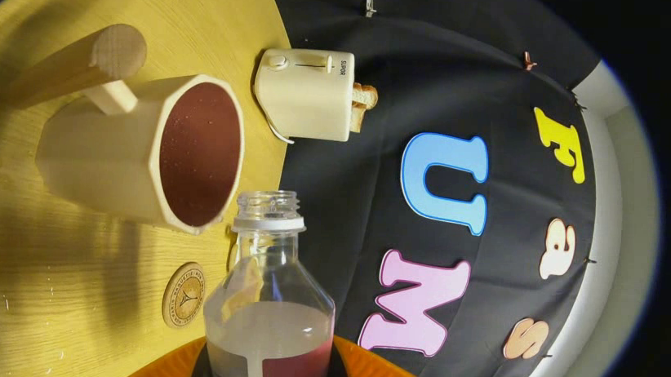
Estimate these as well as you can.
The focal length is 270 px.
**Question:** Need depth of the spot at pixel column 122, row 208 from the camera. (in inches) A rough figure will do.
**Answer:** 3 in

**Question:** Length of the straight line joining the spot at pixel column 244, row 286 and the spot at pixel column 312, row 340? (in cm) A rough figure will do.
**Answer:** 4 cm

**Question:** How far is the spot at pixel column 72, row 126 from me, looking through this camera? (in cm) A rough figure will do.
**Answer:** 8 cm

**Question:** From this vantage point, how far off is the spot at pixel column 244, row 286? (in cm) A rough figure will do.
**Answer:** 9 cm

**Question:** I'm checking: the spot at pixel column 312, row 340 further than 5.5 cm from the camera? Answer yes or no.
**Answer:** yes

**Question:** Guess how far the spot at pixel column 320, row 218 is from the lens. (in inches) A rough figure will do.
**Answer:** 29 in

